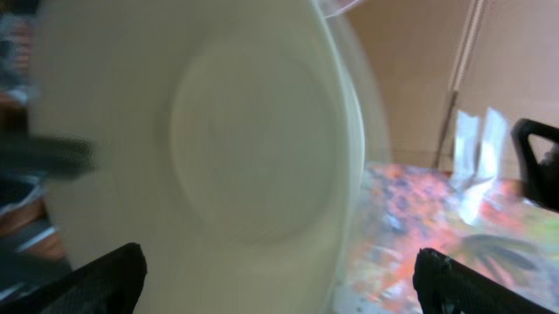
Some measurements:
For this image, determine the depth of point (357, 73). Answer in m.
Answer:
It's roughly 0.76 m from the lens.
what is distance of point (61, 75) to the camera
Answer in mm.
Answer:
Looks like 162 mm.
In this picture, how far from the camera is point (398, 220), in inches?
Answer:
Close to 35 in.
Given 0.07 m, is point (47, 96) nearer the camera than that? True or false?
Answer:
False
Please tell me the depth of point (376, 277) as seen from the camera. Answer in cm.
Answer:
I'd estimate 99 cm.
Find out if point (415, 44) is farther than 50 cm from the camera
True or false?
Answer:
True
